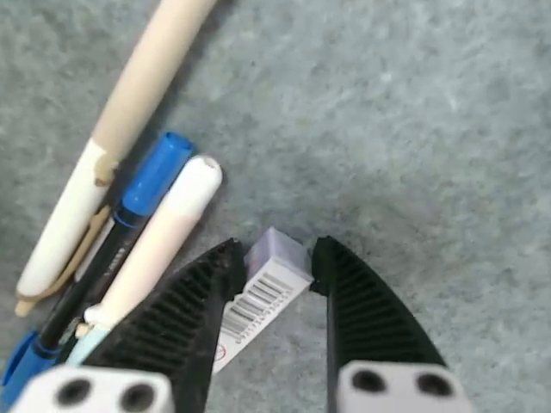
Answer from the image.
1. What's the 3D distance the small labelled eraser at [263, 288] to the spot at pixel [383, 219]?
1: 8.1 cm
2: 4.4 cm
2
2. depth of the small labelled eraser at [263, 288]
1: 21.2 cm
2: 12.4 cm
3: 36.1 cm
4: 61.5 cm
2
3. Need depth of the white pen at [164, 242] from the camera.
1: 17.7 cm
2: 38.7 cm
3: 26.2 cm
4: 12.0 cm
4
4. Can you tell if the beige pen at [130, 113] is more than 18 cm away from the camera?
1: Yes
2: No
2
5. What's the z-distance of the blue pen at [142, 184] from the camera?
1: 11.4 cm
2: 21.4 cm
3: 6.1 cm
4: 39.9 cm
1
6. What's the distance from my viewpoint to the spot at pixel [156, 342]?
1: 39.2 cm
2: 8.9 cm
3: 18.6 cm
2
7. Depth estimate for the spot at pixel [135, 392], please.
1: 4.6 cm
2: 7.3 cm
2
